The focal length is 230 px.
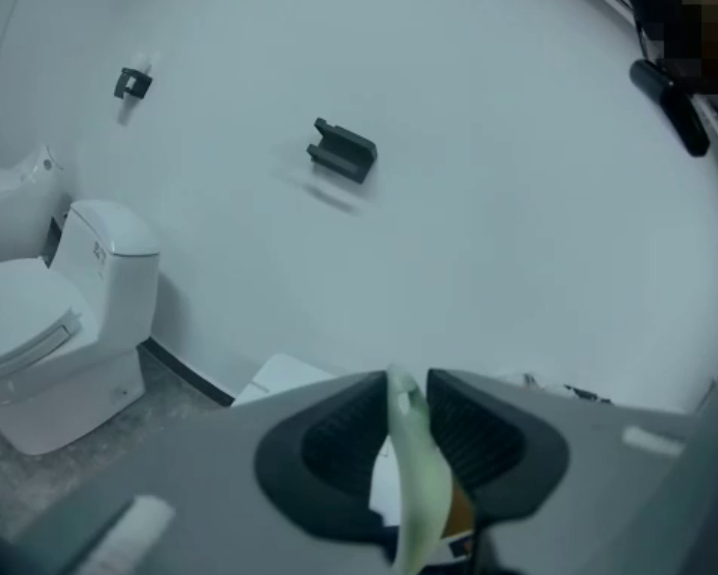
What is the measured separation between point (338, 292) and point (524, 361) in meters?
0.687

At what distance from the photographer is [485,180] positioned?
539 mm

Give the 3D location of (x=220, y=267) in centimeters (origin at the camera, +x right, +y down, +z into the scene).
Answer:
(-47.9, -5.8, 74.1)

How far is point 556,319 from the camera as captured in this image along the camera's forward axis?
23.60 inches

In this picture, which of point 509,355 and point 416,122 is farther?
point 509,355

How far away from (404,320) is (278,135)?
0.696m

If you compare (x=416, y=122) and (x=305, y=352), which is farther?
(x=305, y=352)

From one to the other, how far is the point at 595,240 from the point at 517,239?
13.12 inches

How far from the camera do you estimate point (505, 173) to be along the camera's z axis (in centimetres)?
52.1

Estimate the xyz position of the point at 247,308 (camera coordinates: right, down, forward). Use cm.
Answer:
(-38.1, 7.6, 75.9)

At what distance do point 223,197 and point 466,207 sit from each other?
0.775 m

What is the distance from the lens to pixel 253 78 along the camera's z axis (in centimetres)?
56.5

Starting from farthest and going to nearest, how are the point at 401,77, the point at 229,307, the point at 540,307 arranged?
the point at 229,307 > the point at 540,307 > the point at 401,77

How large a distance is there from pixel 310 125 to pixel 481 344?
34.62 inches

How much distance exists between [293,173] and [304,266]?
283 millimetres

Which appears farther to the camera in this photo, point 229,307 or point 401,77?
point 229,307

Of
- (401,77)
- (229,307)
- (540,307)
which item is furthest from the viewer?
(229,307)

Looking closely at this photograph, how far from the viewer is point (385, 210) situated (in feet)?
2.011

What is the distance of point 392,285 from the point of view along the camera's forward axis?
664 mm

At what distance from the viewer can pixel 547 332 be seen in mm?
617

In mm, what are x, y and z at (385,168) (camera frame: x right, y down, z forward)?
(66, -336, 583)

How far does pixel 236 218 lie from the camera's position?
69.0cm

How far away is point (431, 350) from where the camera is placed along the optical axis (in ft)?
2.283
